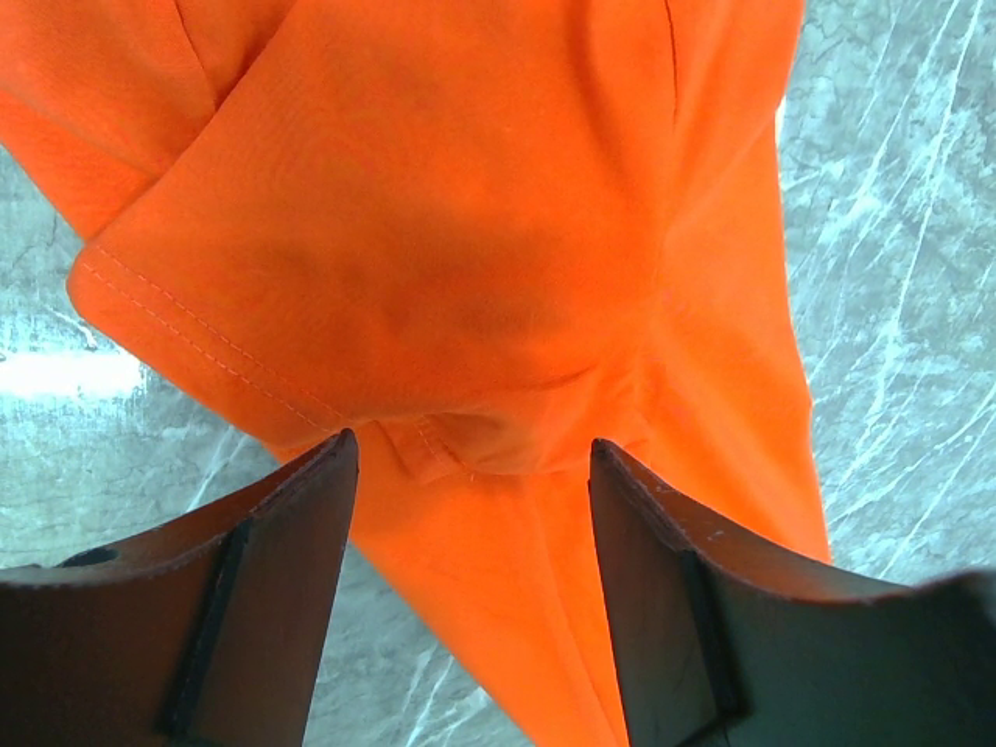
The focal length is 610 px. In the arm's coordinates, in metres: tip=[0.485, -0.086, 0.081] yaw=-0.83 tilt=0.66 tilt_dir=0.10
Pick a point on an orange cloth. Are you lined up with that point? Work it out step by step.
Orange cloth: pixel (469, 232)
Where the gripper would land if lowered vertically: (418, 390)
Offset right in the image ≈ 0.018 m
Offset up in the image ≈ 0.045 m
Image right, in the arm's axes = (cos(yaw), sin(yaw)) = (cos(-0.83), sin(-0.83)) = (0.675, -0.738)
Image up, in the arm's axes = (-sin(yaw), cos(yaw)) = (0.738, 0.675)
Move = offset right × image right + offset up × image up = 0.018 × (0.675, -0.738) + 0.045 × (0.738, 0.675) = (0.045, 0.017) m
Target = tip + move = (0.485, -0.086) + (0.045, 0.017) = (0.530, -0.069) m
Length of the move = √(0.045² + 0.017²) = 0.048 m
Lined up (within 0.02 m)? 0.048 ≥ 0.02, so no
